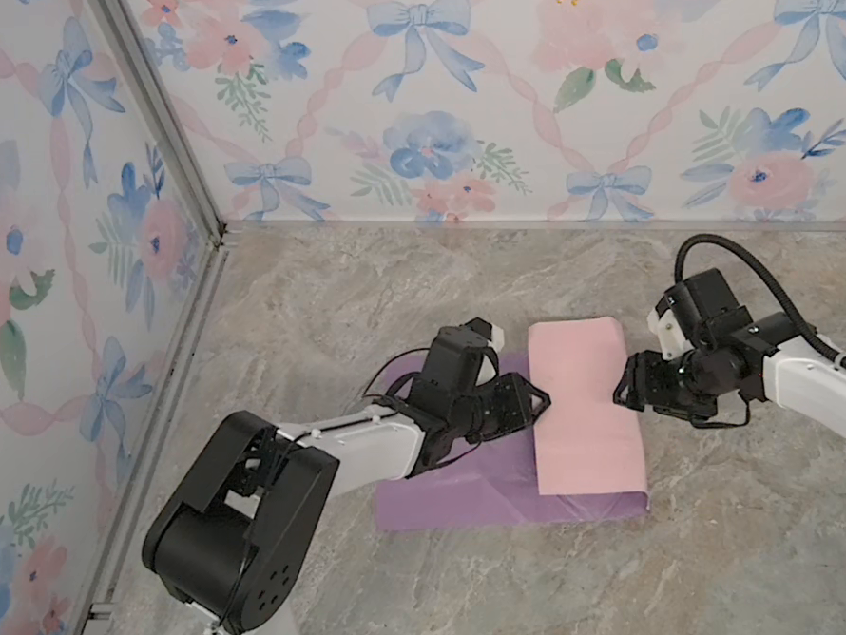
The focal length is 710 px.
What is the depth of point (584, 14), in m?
0.99
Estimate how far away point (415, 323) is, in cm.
111.5
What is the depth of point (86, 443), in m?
0.92
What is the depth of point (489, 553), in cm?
88.3
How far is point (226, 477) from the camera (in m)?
0.50
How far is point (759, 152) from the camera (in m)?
1.18
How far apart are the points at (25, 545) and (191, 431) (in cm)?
24.2
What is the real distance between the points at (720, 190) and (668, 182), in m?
0.10
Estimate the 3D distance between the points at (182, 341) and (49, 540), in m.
0.37
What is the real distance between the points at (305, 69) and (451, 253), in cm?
36.6
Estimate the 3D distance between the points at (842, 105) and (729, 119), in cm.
16.9
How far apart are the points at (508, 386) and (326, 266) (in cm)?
48.9
